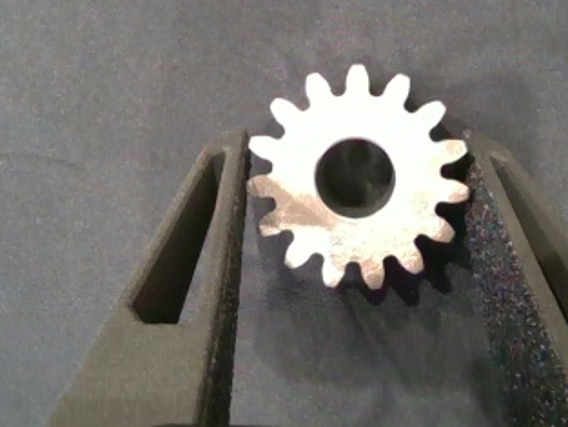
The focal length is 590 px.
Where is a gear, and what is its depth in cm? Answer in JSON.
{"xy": [358, 186], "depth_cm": 13.2}
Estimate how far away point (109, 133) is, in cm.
14.1
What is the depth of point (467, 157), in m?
0.124
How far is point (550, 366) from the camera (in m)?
0.076
